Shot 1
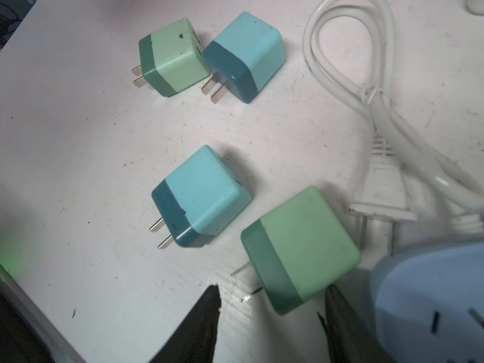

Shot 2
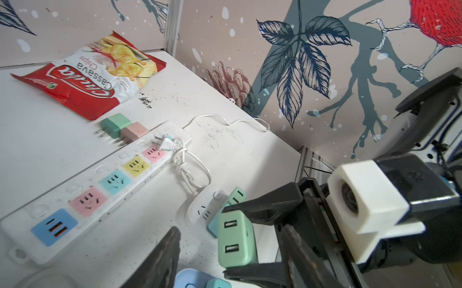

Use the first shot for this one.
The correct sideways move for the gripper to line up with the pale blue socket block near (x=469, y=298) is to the right.
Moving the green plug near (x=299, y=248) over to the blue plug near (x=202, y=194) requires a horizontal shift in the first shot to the left.
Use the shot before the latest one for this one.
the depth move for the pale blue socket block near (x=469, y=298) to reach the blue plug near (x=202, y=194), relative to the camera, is farther
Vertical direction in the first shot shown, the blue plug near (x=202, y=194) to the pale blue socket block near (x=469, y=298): down.
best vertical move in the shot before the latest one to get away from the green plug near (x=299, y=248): down
